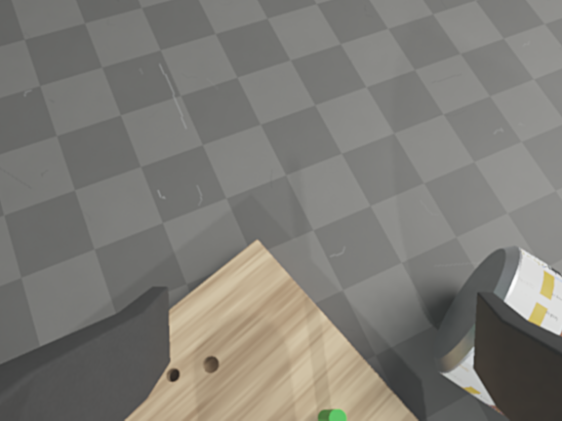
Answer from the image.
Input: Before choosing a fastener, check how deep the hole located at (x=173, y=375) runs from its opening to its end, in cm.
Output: 1.0
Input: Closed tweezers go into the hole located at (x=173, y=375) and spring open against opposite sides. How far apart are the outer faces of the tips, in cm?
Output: 0.6
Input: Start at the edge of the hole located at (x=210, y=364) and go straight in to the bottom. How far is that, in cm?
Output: 0.7
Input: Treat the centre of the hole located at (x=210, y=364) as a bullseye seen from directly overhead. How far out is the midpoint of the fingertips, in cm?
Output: 3.7
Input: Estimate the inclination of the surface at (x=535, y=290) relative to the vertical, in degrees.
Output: 79
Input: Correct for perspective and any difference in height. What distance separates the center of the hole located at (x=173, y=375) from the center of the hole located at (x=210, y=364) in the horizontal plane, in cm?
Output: 1.7
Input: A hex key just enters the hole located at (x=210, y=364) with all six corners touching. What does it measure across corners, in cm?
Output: 0.7
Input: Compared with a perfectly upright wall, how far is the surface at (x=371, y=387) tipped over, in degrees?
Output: 90
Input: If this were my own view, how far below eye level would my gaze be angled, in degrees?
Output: 69
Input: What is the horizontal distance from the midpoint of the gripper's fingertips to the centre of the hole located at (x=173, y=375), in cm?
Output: 5.3
